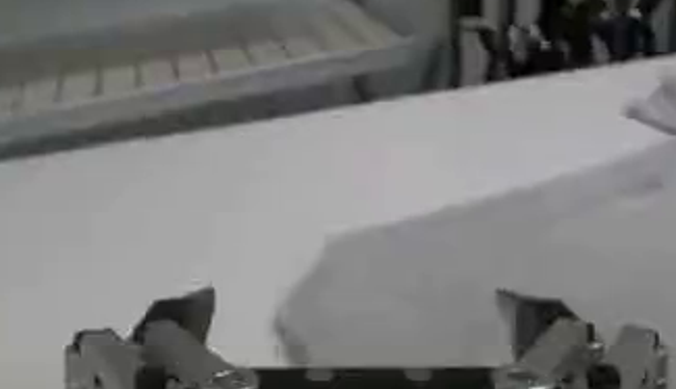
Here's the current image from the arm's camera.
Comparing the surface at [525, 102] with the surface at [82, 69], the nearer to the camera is the surface at [525, 102].
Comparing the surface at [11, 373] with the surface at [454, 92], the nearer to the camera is the surface at [11, 373].
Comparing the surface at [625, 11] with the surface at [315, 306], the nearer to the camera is the surface at [315, 306].
